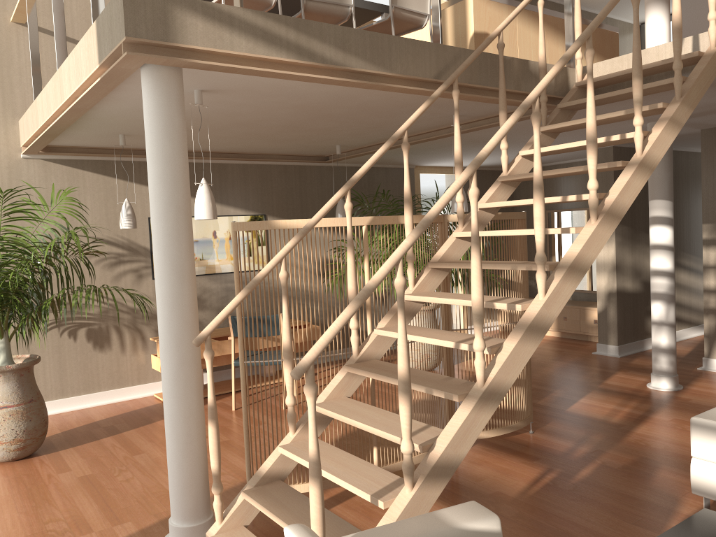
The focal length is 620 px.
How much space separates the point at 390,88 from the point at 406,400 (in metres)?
2.06

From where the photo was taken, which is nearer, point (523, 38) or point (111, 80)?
point (111, 80)

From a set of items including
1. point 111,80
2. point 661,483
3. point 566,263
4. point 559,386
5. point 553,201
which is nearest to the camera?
point 566,263

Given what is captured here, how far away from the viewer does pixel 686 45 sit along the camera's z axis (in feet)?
13.1

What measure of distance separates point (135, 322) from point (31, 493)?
2461 mm

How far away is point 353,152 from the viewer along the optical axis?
22.8 ft

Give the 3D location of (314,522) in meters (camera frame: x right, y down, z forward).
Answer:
(-0.15, 0.89, 2.16)

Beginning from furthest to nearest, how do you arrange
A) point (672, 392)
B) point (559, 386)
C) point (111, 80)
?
1. point (559, 386)
2. point (672, 392)
3. point (111, 80)

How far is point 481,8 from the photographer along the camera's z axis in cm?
550

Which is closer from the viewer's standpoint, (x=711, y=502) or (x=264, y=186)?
(x=711, y=502)

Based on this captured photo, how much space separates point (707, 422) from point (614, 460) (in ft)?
3.82

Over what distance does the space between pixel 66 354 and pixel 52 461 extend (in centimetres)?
157

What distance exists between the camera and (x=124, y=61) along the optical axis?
289cm

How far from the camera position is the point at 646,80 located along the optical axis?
422 centimetres

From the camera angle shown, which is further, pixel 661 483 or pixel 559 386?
pixel 559 386

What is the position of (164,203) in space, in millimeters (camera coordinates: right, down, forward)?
(-946, -316, 3033)

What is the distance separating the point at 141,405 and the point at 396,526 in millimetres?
4501

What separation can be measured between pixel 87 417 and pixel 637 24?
526cm

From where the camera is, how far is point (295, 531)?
171cm

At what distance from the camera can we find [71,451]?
185 inches

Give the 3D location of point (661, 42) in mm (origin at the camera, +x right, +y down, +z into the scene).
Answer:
(2646, -1974, 5413)

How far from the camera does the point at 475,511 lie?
6.98 ft

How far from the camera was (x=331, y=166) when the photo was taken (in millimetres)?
7544
